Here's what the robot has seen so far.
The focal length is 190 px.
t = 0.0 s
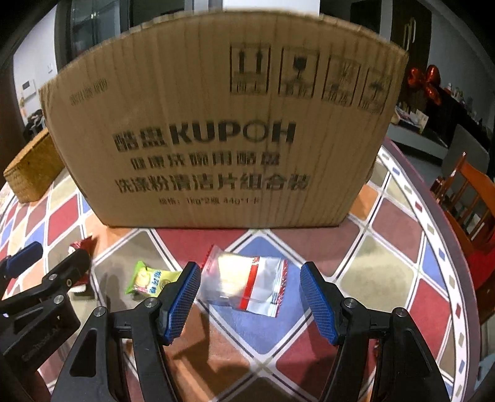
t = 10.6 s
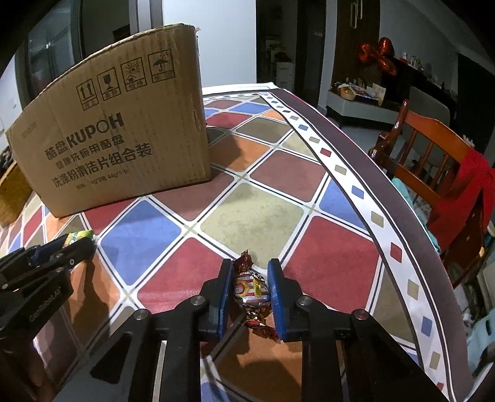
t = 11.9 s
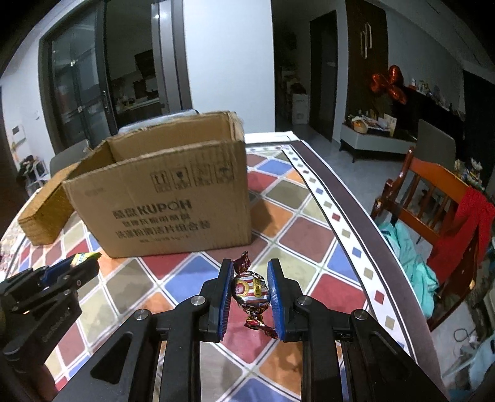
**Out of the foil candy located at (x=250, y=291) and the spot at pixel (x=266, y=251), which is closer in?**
the foil candy located at (x=250, y=291)

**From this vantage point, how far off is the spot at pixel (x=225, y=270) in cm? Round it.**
10 cm

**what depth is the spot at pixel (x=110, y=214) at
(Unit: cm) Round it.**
19 cm

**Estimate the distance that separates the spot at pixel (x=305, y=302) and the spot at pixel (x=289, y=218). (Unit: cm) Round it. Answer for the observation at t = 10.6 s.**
9 cm

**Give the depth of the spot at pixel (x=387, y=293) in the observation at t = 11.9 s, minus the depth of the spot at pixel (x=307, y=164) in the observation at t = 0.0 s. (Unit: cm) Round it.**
8 cm

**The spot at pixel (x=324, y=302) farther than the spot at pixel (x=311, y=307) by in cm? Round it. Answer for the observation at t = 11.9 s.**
12 cm

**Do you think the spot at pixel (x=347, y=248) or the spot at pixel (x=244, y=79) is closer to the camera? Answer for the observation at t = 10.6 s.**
the spot at pixel (x=347, y=248)

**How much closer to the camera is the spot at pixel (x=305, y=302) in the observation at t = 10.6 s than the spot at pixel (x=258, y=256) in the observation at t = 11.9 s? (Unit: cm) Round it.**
18 cm

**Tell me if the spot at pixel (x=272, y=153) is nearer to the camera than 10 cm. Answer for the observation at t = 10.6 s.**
nope

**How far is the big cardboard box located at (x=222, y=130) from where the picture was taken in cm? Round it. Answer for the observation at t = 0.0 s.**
9 cm

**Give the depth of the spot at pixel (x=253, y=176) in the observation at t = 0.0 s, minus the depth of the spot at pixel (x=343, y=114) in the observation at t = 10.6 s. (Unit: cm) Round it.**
-164 cm

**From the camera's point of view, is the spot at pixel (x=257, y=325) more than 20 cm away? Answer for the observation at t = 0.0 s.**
nope

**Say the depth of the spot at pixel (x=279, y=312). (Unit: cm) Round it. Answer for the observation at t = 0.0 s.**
12 cm

